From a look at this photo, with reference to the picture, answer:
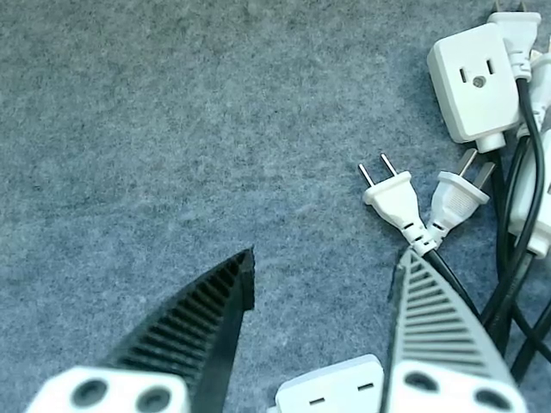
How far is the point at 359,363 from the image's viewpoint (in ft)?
0.556

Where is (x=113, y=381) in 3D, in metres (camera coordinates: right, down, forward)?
(-0.031, 0.033, 0.074)

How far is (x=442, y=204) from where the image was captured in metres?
0.178

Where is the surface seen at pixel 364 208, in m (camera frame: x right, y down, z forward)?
(0.045, 0.001, 0.196)

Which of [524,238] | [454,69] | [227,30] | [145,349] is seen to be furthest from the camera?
[227,30]

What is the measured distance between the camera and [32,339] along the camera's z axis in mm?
212

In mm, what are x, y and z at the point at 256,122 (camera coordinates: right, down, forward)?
(-10, -46, 214)

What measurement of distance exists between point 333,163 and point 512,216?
0.274 ft

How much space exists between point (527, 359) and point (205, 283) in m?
0.144

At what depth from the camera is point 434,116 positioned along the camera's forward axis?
0.199 m

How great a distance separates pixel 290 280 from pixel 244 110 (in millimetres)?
96

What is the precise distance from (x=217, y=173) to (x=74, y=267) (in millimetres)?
95

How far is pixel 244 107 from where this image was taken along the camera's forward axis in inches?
8.57

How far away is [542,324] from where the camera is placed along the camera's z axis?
0.162m

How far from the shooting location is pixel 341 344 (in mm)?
185

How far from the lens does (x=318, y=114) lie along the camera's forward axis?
0.209 m

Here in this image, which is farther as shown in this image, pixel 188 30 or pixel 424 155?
pixel 188 30

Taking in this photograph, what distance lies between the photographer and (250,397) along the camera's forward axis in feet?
0.614

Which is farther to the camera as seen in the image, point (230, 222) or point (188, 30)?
point (188, 30)

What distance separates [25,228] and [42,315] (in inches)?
2.03

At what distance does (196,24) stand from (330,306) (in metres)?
0.180

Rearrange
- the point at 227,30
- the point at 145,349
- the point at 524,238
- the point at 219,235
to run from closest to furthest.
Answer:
the point at 145,349, the point at 524,238, the point at 219,235, the point at 227,30
